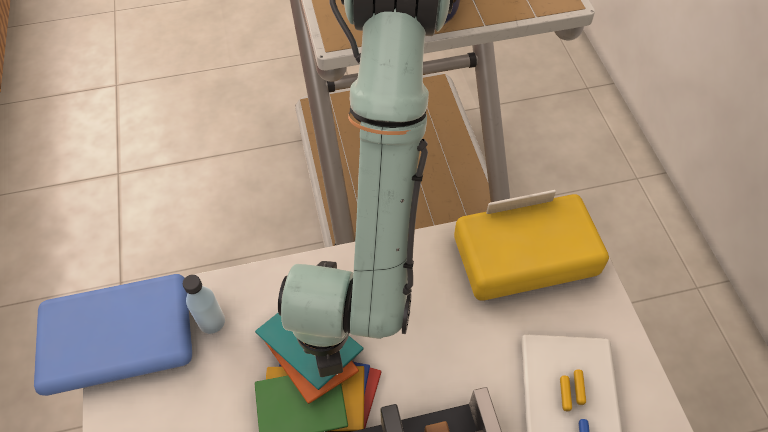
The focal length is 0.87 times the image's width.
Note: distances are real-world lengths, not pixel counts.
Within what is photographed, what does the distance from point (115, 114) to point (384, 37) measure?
1.915 metres

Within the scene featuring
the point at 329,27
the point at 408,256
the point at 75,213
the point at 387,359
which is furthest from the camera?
the point at 75,213

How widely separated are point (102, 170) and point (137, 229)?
274mm

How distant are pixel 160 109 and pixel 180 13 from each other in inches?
19.29

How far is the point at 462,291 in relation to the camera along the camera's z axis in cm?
104.2

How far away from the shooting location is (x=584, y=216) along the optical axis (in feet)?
3.431

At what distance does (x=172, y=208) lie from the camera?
207.3 cm

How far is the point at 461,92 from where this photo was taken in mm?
2334

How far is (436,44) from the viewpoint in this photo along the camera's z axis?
1.085 m

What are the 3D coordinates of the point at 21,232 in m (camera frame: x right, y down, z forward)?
(-1.093, 0.050, 2.028)

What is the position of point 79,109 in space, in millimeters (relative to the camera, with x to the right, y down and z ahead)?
(-1042, -364, 2300)

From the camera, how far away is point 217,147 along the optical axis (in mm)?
2205

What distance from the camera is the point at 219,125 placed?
2.257 m

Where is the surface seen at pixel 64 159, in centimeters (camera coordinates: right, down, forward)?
(-103.6, -18.3, 218.1)

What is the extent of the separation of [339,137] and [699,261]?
112.1cm

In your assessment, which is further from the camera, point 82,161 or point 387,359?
point 82,161

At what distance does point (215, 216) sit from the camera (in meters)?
2.056

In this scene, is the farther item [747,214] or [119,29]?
[119,29]

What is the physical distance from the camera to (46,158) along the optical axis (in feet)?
7.164

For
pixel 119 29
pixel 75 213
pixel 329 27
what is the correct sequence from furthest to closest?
1. pixel 119 29
2. pixel 75 213
3. pixel 329 27

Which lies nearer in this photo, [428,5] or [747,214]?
[428,5]

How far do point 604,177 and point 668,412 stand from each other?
129.2cm

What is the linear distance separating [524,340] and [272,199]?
1.258 meters
